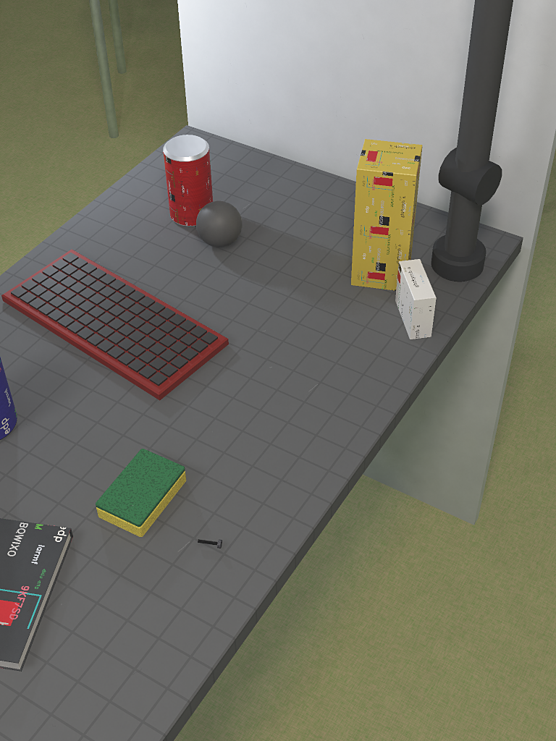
Give the depth of the ball near column 218, row 223 relative to the camera. (Unit: feet)
Answer:
about 4.7 ft
What depth does the camera see the sponge near column 141, row 492 at? (Unit: feet)
Answer:
about 3.7 ft
How far back from the lens is the keyboard near column 116, row 323? (Unit: feet)
Answer:
about 4.4 ft
